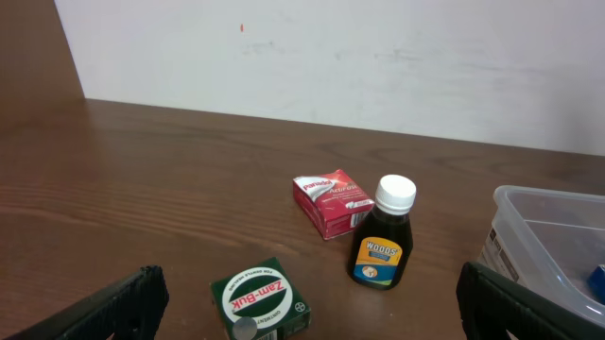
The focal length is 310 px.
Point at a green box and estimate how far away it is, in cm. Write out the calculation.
Location: (255, 296)
Edges: (223, 321), (296, 290)
Apparent size = sqrt((296 - 223)^2 + (321 - 290)^2) = 79 px
Physical size ≈ 6.0 cm
Distance from the camera = focal length * physical size / apparent size = 310 * 6.0 / 79 = 23.5 cm
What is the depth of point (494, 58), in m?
0.512
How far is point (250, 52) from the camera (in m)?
0.558
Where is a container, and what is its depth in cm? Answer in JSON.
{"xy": [530, 236], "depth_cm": 21.9}
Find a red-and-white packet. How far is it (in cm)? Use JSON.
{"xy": [335, 202], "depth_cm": 34.2}
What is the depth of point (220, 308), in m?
0.237
